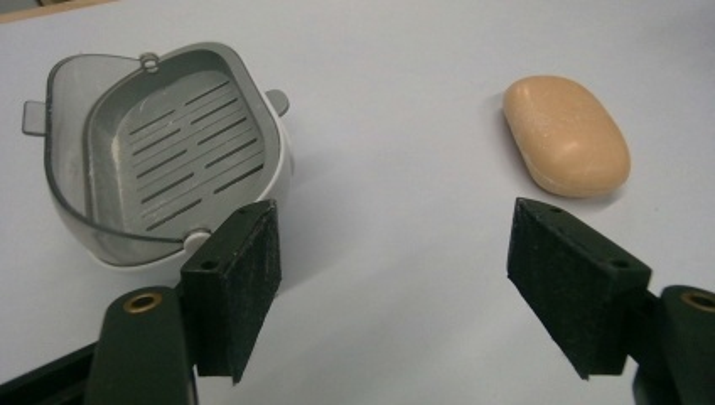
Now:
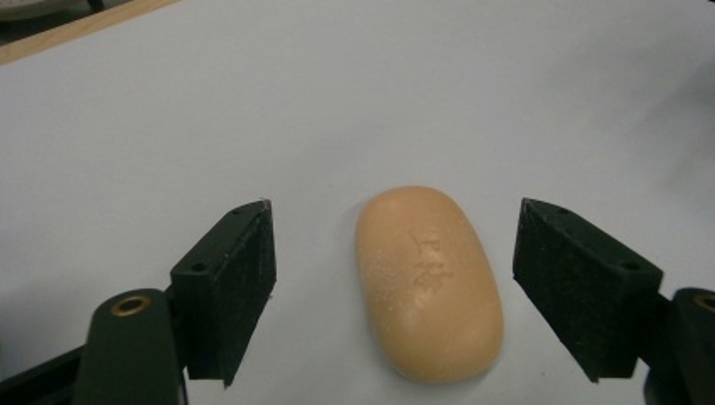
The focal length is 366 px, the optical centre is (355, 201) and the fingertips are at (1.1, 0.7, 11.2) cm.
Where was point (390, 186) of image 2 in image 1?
[525, 75]
